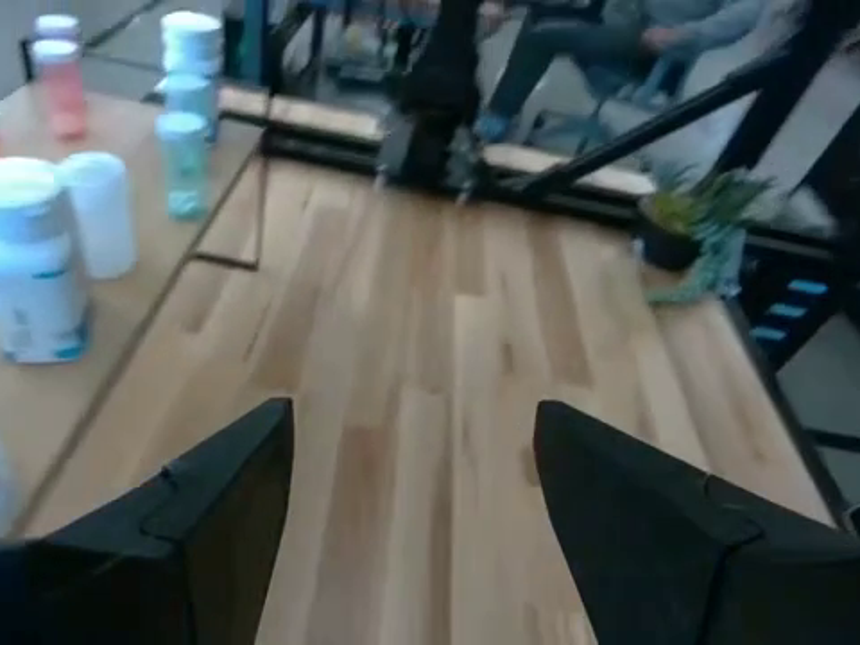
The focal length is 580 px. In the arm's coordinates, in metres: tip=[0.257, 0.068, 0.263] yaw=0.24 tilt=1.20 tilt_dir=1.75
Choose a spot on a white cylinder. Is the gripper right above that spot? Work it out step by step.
White cylinder: at (92, 171)
Going straight down, the gripper lands: below the image
Gap right in the image ≈ -0.140 m
Gap up in the image ≈ 0.195 m
Image right, in the arm's axes = (cos(yaw), sin(yaw)) = (cos(0.24), sin(0.24)) = (0.971, 0.238)
Image up, in the arm's axes = (-sin(yaw), cos(yaw)) = (-0.238, 0.971)
Move = gap right · image right + gap up · image up = -0.140 · (0.971, 0.238) + 0.195 · (-0.238, 0.971) = (-0.182, 0.156) m
New position = tip + move = (0.257, 0.068) + (-0.182, 0.156) = (0.075, 0.224) m
Distance to move = √((-0.182)² + 0.156²) = 0.240 m
Lined up (within 0.02 m)? 0.240 ≥ 0.02, so no
